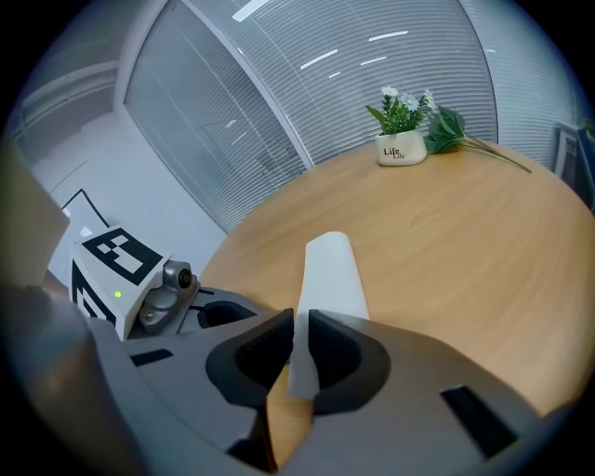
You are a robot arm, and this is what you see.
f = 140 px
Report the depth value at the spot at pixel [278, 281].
218 mm
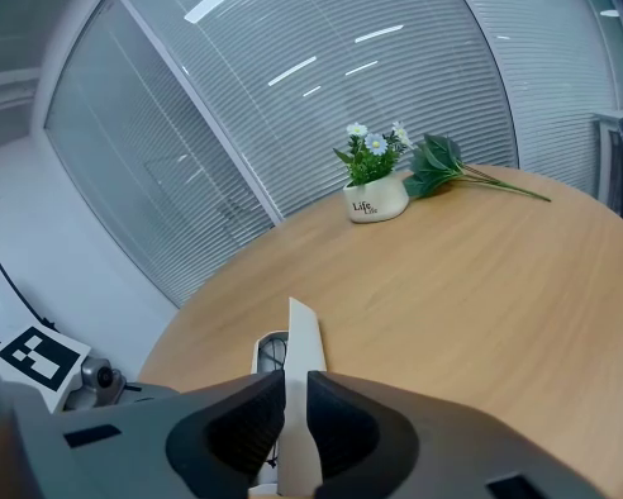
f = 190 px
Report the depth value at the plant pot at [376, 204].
371 mm
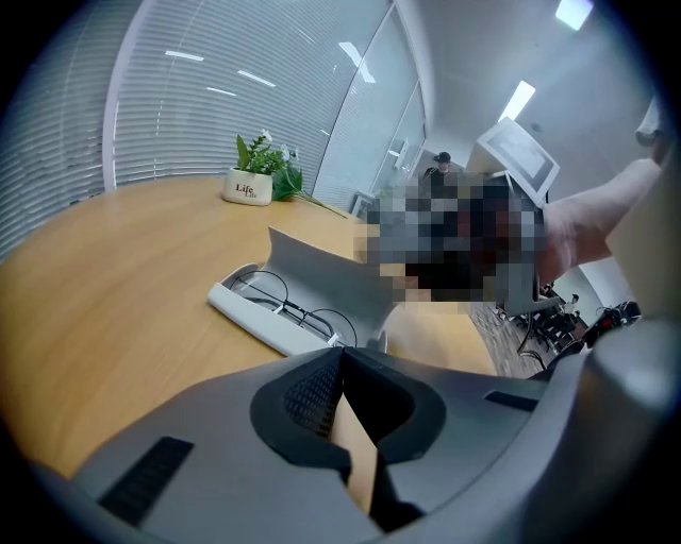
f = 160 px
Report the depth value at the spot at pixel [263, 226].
289 mm
